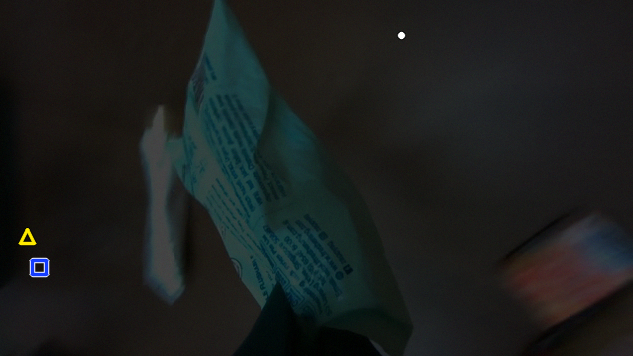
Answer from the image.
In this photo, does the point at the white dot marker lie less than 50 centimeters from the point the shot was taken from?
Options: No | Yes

Yes

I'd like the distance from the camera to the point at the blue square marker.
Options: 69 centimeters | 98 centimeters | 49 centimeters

49 centimeters

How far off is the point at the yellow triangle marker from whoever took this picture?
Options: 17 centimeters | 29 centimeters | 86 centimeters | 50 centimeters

50 centimeters

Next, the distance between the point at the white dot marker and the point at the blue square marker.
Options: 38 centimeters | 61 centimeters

61 centimeters

